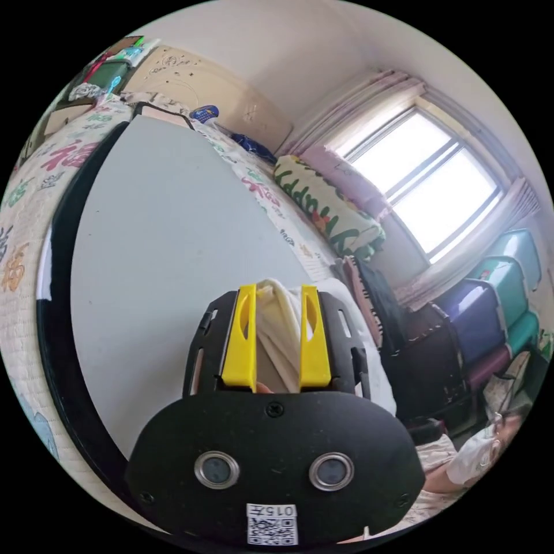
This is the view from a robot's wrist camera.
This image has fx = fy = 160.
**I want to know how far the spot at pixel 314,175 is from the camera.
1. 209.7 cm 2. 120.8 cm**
2

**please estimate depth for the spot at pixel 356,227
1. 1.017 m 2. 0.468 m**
1

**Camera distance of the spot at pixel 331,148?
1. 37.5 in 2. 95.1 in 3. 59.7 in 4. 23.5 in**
3

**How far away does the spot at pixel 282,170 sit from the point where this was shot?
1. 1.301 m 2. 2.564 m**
1

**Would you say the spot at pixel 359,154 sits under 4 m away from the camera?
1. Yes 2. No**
1

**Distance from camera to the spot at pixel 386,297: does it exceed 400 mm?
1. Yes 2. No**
1

